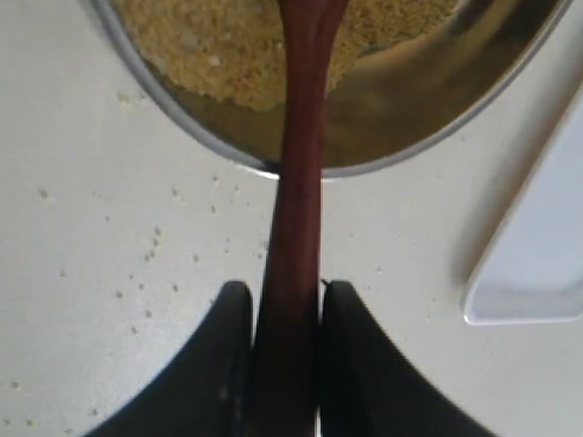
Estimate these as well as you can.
camera to the point at 576,20 distance pls
(in centimetres)
about 27.7 cm

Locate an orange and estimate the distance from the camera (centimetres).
not in the image

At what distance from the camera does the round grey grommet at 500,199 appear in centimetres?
round grey grommet not found

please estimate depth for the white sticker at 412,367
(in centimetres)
not in frame

